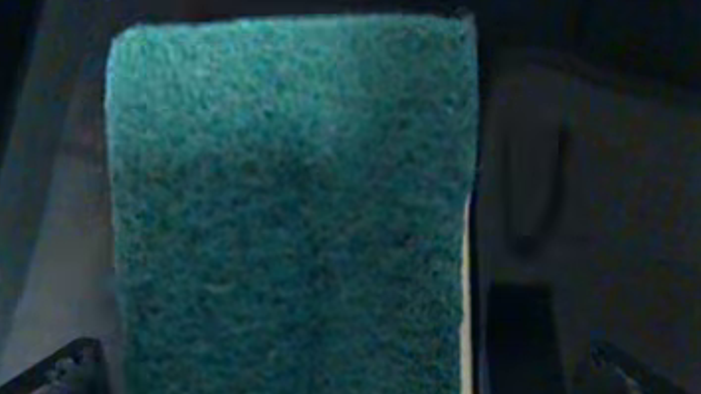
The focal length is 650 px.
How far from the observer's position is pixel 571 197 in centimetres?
12.4

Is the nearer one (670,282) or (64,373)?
(64,373)

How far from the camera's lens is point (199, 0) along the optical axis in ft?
0.415

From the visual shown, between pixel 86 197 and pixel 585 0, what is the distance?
0.106 meters

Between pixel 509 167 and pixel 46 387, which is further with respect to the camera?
pixel 509 167

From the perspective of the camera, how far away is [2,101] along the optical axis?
125mm

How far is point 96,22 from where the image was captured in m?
0.127

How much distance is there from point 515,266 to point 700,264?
3.4cm

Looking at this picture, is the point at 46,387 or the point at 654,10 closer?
the point at 46,387

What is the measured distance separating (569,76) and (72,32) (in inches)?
3.91

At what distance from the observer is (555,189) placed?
12.4cm

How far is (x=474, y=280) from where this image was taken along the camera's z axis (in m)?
0.125

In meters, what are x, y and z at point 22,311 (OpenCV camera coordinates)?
(-0.065, 0.023, 0.128)

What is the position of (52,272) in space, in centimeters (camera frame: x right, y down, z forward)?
(-5.9, 1.5, 12.8)

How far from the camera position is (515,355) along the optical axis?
124 millimetres

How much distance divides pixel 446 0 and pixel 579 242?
0.175 feet

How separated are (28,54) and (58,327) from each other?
0.180 feet

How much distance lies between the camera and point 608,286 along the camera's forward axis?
12.4cm

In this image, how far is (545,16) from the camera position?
12.4 centimetres

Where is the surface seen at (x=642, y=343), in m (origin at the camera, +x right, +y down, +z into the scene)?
(0.055, 0.027, 0.123)

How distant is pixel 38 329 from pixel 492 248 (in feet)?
0.296
